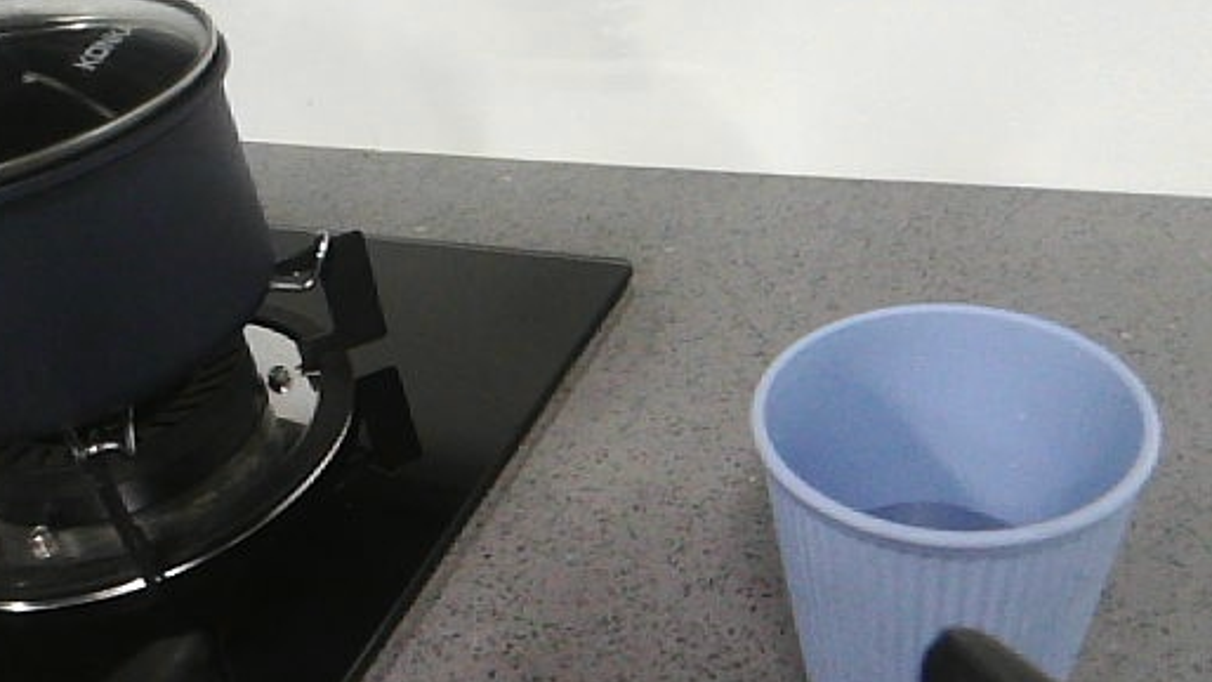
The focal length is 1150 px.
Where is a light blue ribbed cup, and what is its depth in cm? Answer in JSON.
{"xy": [960, 451], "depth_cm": 29.9}
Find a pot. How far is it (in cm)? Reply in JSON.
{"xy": [43, 239], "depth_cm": 31.4}
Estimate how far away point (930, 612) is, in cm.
23.6
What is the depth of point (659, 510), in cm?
39.4
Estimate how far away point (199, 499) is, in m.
0.405
